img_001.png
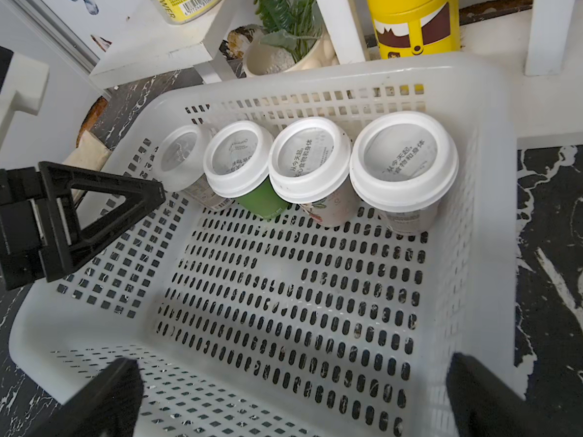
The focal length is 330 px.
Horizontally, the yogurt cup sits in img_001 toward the right.
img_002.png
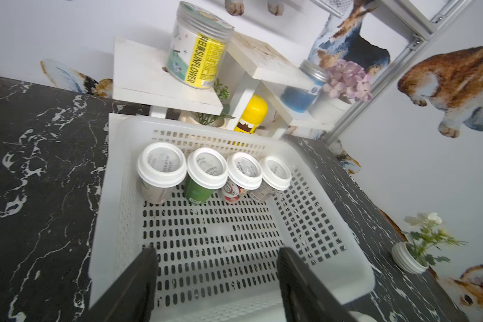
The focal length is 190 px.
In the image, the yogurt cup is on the left.
